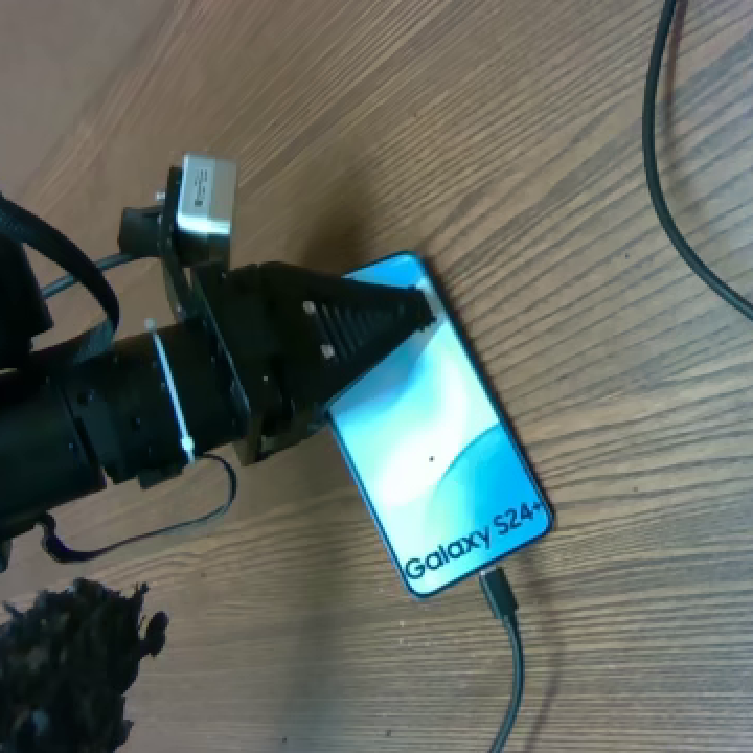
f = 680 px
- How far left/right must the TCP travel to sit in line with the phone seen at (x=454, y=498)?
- 0.3 in to the left
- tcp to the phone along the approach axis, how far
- 8.1 in
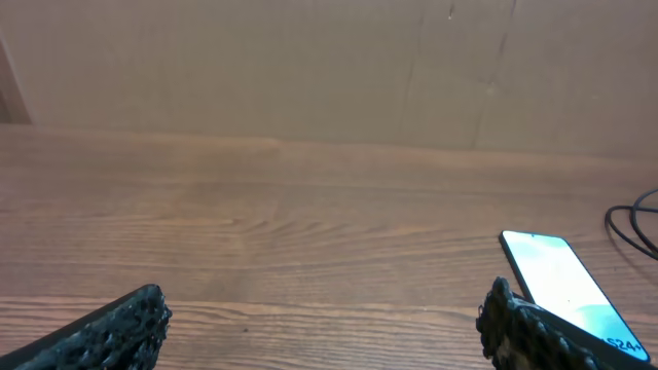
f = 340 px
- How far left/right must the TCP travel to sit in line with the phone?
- 9.0 in to the right
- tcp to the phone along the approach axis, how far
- 7.2 in
